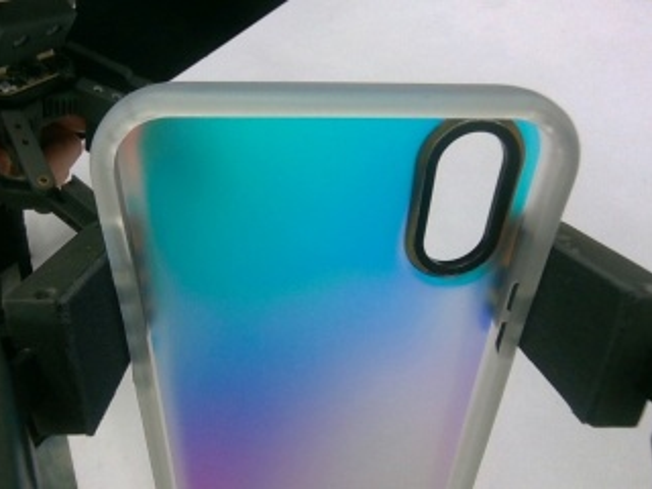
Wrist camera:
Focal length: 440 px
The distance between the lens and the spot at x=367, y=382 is 8.6 cm.
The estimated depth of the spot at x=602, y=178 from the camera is 26.5 cm.
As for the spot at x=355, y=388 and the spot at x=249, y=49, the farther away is the spot at x=249, y=49.
